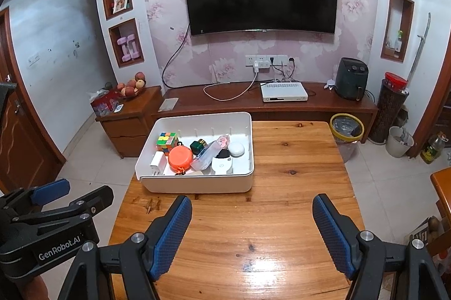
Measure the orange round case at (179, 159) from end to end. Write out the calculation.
Actual span ≈ 8.0 cm
Endpoints: (171, 169), (190, 148)
Apparent span = √((190 - 171)² + (169 - 148)²) = 28 px
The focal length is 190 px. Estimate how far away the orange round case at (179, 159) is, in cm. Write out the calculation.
Depth = focal length × actual span / apparent span = 190 × 8.0 / 28 = 54.3 cm
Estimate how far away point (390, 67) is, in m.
1.26
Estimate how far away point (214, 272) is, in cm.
33.6
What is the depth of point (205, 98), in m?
1.39
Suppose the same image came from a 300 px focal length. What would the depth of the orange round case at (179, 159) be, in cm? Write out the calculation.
Depth = focal length × actual span / apparent span = 300 × 8.0 / 28 = 85.7 cm
